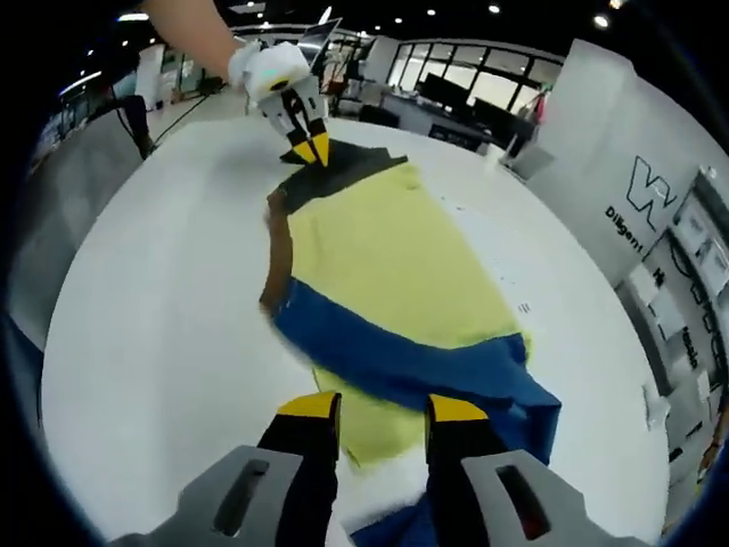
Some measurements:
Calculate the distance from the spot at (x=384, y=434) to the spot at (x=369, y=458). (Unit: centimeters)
2.0
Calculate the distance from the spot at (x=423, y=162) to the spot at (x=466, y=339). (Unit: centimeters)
44.8
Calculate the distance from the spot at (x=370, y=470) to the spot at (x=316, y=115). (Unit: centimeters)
36.3
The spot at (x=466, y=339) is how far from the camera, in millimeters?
199
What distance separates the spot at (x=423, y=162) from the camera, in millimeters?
501
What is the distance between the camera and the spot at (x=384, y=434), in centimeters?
13.6
